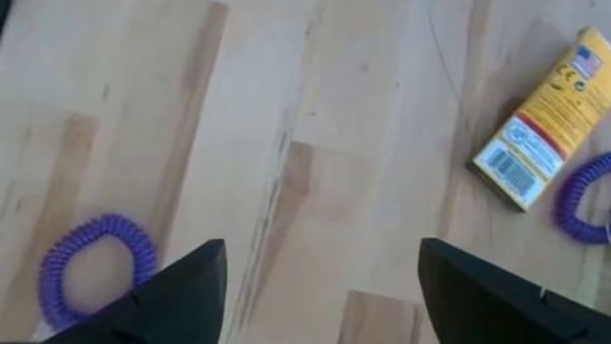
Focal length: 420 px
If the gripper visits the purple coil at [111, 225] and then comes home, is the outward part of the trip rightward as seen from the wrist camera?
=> No
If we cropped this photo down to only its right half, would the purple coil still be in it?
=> No
